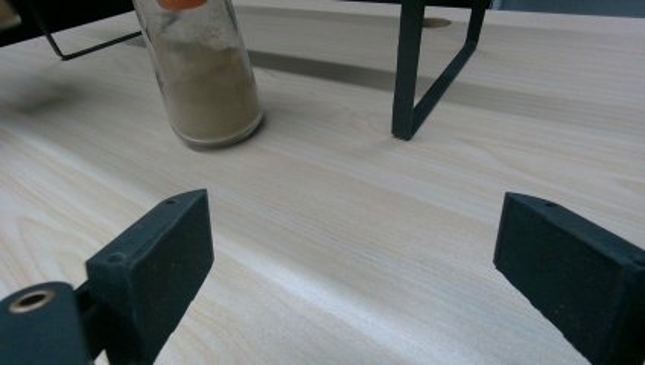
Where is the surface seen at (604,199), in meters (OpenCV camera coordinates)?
(0.159, 0.010, 0.184)

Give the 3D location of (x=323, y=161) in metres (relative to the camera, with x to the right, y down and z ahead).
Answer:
(0.001, -0.014, 0.227)

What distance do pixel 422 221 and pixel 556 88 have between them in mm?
214

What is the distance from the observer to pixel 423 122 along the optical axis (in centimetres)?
25.8

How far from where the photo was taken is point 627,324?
0.197 feet

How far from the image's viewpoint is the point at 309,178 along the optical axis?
8.45 inches

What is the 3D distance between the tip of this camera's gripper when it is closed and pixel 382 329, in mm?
61

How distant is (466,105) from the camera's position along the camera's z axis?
0.904 feet

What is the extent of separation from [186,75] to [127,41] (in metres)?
0.362

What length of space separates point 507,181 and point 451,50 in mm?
233

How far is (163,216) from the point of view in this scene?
0.074 m

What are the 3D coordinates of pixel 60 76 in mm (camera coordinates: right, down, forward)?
(-308, -124, 386)

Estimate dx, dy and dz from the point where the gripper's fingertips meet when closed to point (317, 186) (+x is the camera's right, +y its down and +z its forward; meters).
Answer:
(-0.012, -0.004, 0.096)

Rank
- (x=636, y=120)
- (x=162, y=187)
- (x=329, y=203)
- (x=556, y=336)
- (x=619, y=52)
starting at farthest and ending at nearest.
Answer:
1. (x=619, y=52)
2. (x=636, y=120)
3. (x=162, y=187)
4. (x=329, y=203)
5. (x=556, y=336)

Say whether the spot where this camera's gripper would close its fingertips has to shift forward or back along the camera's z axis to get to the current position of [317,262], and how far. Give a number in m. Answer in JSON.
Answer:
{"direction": "forward", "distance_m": 0.051}

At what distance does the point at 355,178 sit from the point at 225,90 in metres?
0.107

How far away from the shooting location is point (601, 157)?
0.699 ft

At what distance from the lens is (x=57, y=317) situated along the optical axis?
0.162 feet

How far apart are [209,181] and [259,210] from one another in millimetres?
48

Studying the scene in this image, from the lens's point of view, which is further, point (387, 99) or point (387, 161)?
point (387, 99)

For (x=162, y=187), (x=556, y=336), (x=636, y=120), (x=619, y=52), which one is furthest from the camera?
(x=619, y=52)

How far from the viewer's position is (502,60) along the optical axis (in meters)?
0.346

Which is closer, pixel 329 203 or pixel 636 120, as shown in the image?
pixel 329 203

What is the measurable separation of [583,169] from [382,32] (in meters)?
0.315

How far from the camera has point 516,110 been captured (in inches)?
10.43

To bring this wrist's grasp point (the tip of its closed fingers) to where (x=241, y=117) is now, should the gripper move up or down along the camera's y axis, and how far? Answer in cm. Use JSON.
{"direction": "up", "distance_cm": 5.3}

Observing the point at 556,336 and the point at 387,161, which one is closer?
the point at 556,336
